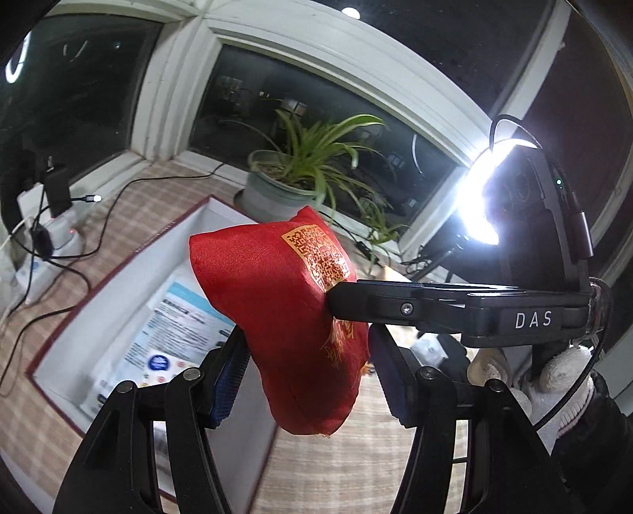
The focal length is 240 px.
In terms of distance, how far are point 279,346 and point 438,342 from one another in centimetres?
45.7

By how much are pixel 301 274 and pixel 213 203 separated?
25.4cm

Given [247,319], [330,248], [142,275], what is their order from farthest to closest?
[142,275] → [330,248] → [247,319]

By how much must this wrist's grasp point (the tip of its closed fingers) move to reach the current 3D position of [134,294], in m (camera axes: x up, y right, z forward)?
(0.002, -0.190, 0.080)

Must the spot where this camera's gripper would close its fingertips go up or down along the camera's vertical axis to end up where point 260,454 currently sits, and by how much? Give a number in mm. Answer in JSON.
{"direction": "down", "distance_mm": 101}

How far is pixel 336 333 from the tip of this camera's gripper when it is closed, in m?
0.027

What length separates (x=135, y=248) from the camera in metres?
0.289

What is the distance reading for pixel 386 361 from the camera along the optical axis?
0.086 meters

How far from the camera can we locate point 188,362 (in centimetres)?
21.5

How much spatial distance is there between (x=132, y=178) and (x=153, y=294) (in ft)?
1.038

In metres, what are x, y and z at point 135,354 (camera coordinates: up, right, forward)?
(-0.091, -0.177, 0.185)

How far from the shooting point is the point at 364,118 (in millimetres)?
269

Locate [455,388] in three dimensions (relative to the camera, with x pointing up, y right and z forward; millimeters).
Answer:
(-40, 47, 61)

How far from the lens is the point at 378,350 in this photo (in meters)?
0.095

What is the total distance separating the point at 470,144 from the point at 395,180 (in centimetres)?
21.2

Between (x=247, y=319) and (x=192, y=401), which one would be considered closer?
(x=192, y=401)

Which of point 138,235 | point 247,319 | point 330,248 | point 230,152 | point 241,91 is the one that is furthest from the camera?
point 230,152

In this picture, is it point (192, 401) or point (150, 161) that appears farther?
point (150, 161)

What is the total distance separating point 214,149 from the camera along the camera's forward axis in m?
0.525

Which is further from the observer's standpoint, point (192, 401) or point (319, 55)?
point (319, 55)

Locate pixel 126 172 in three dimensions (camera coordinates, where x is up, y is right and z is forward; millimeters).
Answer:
(196, -395, 380)

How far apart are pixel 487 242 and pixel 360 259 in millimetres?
305

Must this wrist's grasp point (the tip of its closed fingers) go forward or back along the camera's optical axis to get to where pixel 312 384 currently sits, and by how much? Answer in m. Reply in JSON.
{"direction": "back", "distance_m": 0.025}

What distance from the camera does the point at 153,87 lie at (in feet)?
1.057

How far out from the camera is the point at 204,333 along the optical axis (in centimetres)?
25.0

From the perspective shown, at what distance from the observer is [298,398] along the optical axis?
105 mm

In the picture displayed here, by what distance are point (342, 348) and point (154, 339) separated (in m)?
0.209
